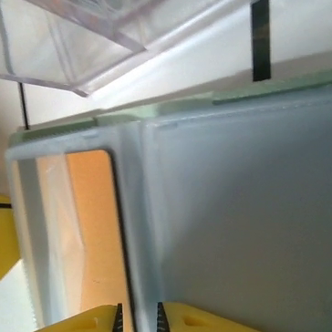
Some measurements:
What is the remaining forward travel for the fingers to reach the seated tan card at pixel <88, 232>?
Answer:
The gripper's remaining advance to be level with the seated tan card at pixel <88, 232> is 2.5 cm.
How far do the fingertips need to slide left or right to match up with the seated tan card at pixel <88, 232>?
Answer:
To be in line with the seated tan card at pixel <88, 232>, the fingertips should slide 1.6 cm to the left.
